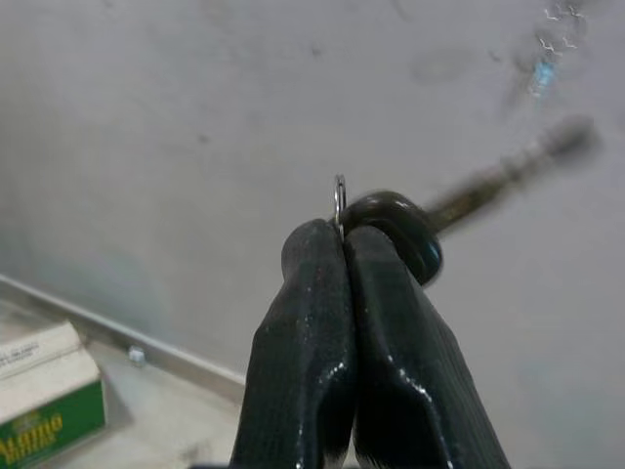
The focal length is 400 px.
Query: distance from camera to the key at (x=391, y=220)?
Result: 102 mm
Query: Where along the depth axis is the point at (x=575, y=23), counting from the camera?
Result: 492 mm
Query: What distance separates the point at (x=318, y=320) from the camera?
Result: 62 mm
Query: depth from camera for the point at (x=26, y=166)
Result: 912 mm
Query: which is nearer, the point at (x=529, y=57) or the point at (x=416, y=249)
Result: the point at (x=416, y=249)
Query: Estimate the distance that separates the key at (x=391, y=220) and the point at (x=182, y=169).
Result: 772 mm
